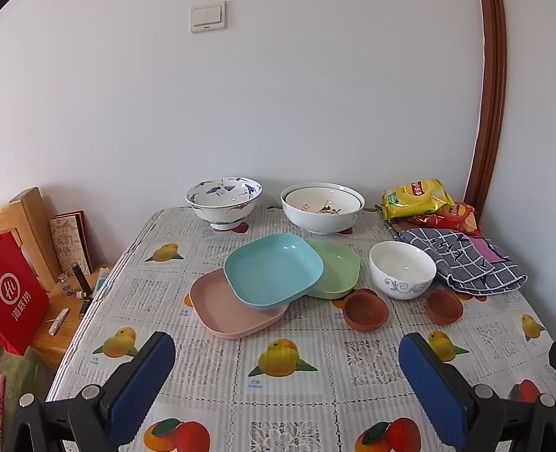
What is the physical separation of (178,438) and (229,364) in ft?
0.405

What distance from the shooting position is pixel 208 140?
0.664 m

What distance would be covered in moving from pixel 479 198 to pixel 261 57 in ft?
2.514

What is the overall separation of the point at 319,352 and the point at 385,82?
2.156 feet

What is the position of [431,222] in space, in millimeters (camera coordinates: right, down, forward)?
(387, -19, 600)

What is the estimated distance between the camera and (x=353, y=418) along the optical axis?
241 mm

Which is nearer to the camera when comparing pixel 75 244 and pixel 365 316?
pixel 365 316

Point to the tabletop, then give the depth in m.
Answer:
(292,391), 0.278 m

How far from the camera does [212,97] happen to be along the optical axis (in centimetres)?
61.4

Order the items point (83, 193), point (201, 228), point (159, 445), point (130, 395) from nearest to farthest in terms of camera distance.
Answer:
point (130, 395)
point (159, 445)
point (201, 228)
point (83, 193)

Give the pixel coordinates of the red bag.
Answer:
(3,286)

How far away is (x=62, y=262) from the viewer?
715mm

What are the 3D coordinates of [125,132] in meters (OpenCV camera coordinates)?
(-0.428, -0.276, 0.634)

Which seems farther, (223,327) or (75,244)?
(75,244)

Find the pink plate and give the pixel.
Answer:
[232,306]

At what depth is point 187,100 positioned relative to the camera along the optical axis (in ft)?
2.011

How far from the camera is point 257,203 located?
74.2 cm

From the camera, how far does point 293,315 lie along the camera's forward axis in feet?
1.280

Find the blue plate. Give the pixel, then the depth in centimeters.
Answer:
(272, 269), 43.4 centimeters

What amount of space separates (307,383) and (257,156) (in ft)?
1.825

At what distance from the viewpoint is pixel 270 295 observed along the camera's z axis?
0.388 metres
